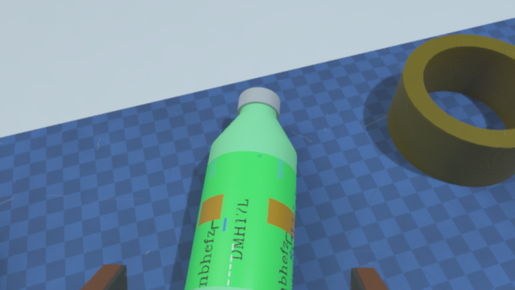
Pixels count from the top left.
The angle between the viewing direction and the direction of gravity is 35 deg.
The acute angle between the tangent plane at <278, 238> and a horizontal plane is 45 deg.
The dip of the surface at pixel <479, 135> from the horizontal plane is 0 deg.
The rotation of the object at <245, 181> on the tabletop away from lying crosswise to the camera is 85 deg.
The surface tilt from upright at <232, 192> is 77 deg.
